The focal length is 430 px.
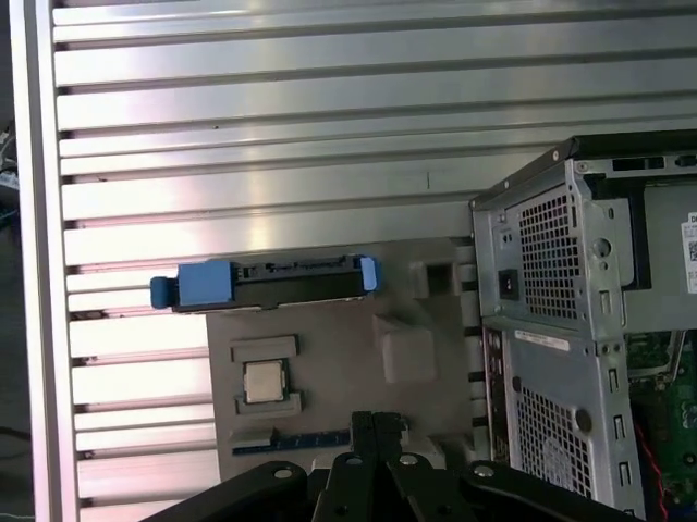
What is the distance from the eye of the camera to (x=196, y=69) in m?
0.384

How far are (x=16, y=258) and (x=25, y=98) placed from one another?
1037mm

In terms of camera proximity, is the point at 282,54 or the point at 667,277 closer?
the point at 667,277

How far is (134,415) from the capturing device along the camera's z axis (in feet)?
1.214

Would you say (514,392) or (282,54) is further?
(282,54)

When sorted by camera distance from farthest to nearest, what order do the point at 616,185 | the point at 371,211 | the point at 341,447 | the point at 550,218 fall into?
the point at 371,211
the point at 341,447
the point at 550,218
the point at 616,185

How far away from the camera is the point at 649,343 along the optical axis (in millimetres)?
360

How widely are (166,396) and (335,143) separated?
26.6cm

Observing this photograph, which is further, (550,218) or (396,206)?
(396,206)

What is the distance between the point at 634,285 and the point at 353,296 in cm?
13.9

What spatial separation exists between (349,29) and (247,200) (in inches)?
7.10

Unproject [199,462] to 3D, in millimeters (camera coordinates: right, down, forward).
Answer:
(-126, 170, 369)

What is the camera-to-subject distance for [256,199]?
380 mm

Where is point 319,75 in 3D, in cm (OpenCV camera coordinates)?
(-2.4, -17.2, 38.8)

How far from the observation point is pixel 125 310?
0.378m

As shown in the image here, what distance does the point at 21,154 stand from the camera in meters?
0.376

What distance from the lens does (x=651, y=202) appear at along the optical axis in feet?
0.735

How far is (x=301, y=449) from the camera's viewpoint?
34.1 cm

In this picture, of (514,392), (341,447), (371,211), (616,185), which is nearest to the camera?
(616,185)

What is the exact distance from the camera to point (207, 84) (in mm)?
384

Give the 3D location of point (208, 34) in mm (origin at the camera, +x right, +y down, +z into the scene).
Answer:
(-124, -209, 385)

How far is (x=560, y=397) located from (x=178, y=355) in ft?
0.974

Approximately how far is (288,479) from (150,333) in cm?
30.9
